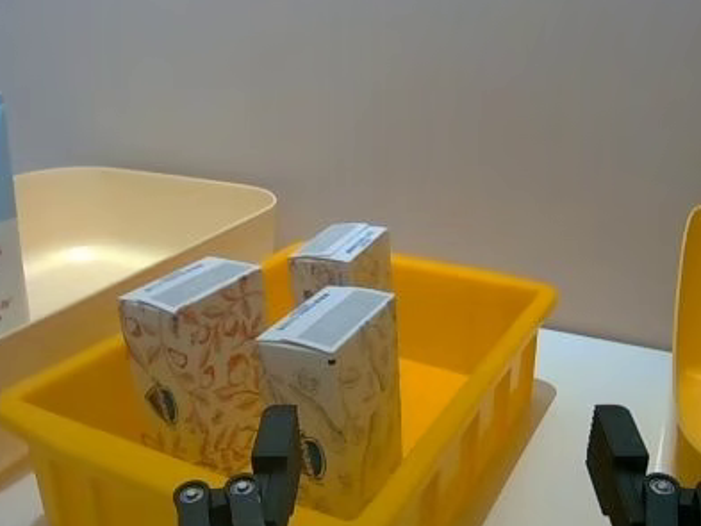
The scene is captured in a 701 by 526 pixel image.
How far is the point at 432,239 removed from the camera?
21.23 inches

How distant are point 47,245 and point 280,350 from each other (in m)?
0.453

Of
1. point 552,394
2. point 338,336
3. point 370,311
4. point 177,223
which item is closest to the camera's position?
point 338,336

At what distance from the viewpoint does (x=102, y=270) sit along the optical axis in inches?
24.57

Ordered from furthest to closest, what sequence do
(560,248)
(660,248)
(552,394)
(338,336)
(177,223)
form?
1. (177,223)
2. (560,248)
3. (660,248)
4. (552,394)
5. (338,336)

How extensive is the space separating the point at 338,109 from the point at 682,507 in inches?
17.40

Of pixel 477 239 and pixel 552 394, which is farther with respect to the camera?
pixel 477 239

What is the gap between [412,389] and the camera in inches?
17.07

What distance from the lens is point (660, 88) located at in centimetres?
43.1

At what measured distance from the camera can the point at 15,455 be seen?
1.179ft

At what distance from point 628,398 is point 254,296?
24.1 centimetres

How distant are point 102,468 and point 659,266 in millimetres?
374

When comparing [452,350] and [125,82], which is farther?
[125,82]

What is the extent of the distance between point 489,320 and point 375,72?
0.683ft

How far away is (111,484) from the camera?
0.274m

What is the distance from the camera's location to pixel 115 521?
0.935 feet

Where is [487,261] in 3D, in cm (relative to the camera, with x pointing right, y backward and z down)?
(10.4, -52.4, -0.1)

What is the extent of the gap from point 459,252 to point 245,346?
0.236 metres

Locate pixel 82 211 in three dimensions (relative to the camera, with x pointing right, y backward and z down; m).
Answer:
(-0.241, -0.655, -0.046)

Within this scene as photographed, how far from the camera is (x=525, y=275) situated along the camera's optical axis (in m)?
0.513

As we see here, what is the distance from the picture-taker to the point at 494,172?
499 millimetres

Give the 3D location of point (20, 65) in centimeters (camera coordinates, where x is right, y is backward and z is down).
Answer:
(-30.5, -67.9, -18.3)

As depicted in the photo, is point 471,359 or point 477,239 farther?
point 477,239
